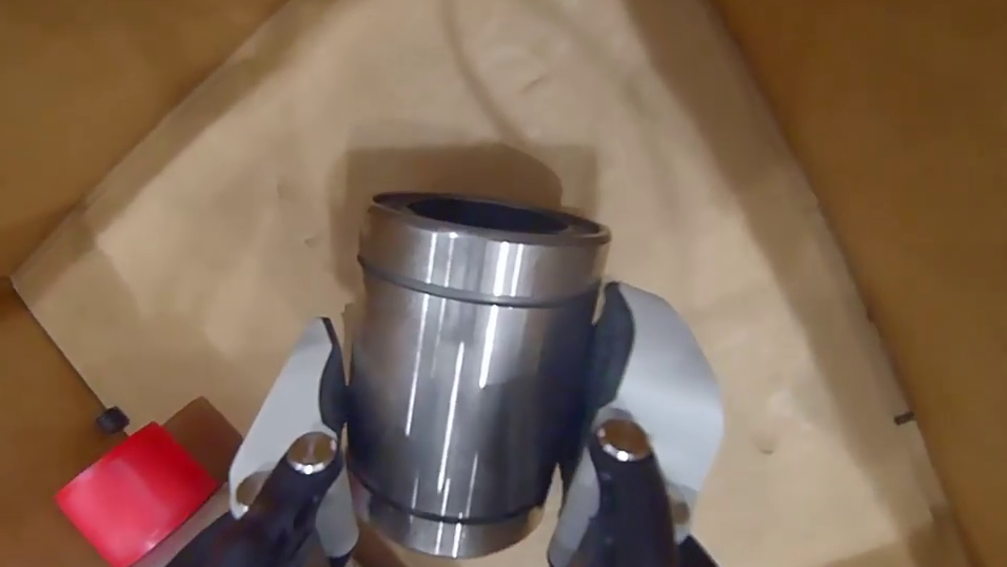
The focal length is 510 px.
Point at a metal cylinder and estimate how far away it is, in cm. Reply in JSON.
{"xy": [469, 353], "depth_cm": 8.7}
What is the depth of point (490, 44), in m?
0.114
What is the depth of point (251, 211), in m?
0.140
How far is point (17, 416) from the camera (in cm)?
14.2
